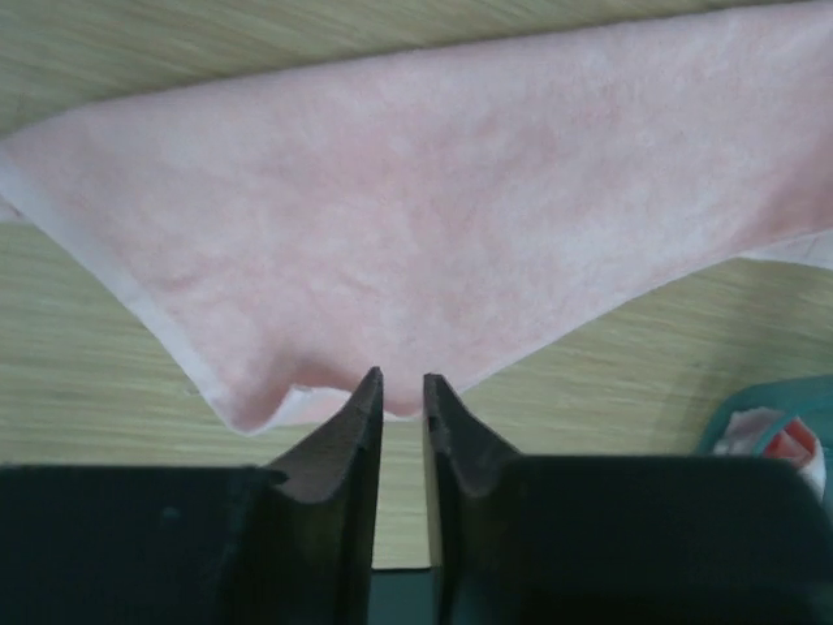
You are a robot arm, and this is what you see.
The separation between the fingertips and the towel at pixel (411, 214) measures 21 cm.
